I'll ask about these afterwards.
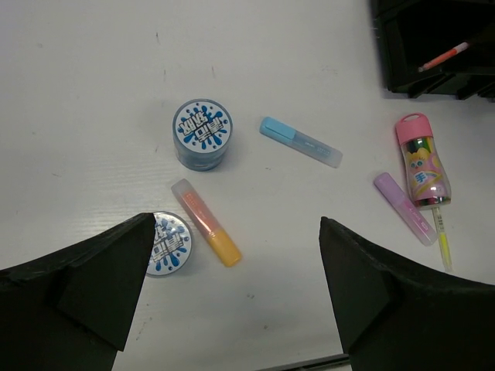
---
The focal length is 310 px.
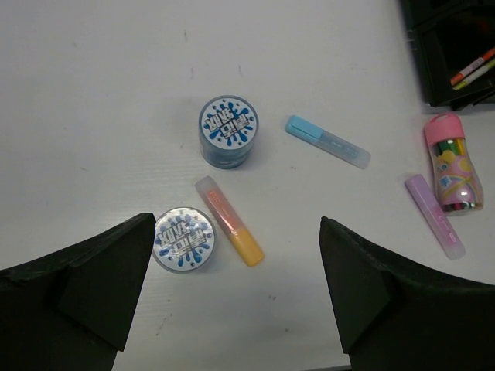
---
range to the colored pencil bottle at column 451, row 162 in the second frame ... 380 mm
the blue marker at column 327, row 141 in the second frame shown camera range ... 390 mm
